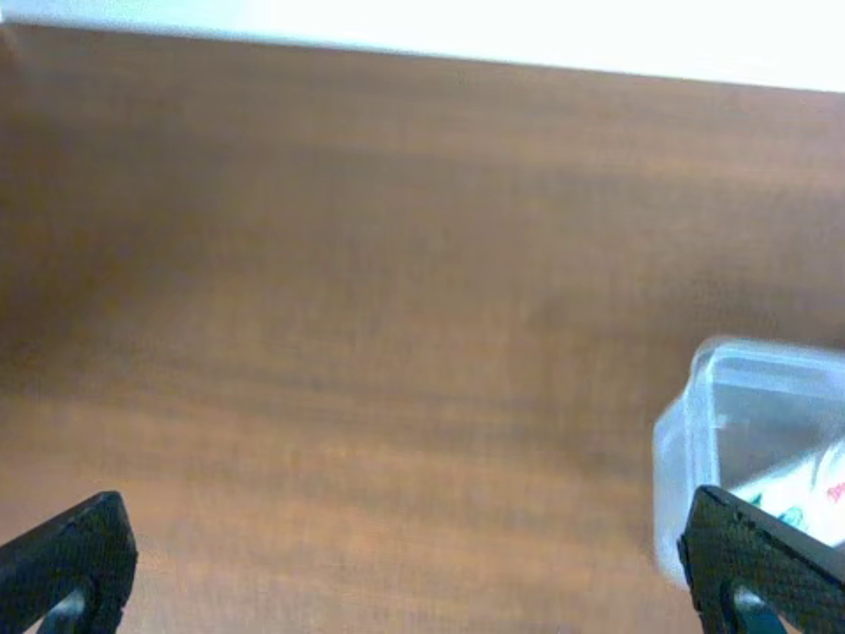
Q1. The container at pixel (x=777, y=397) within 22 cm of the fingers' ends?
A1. no

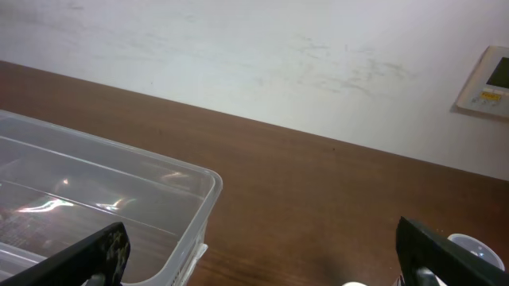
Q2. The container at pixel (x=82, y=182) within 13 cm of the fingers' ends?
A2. no

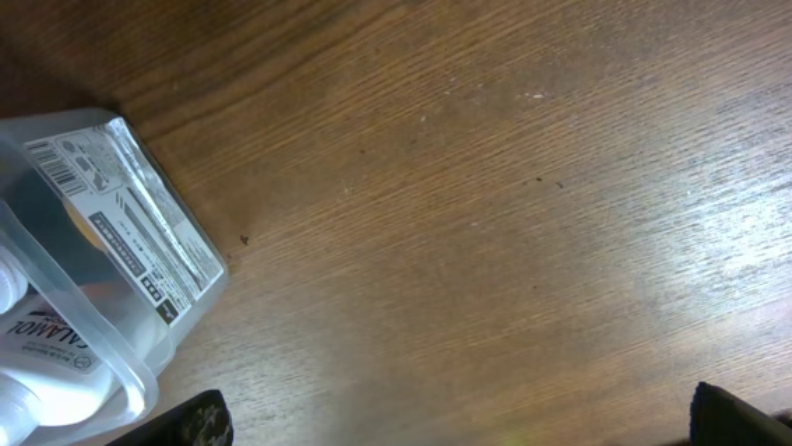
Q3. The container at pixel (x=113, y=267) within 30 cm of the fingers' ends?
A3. yes

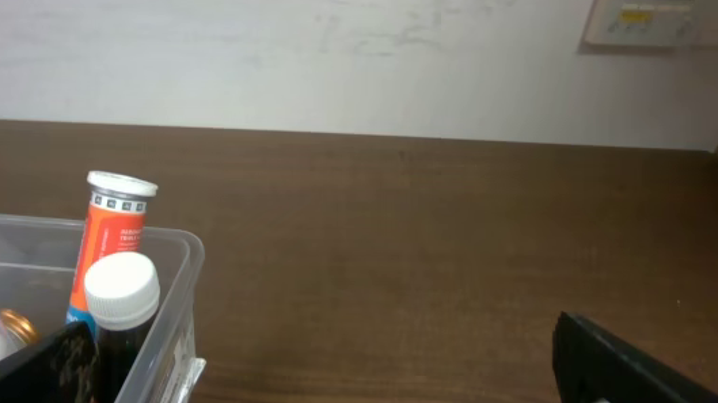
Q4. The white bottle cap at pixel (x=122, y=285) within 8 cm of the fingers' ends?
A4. no

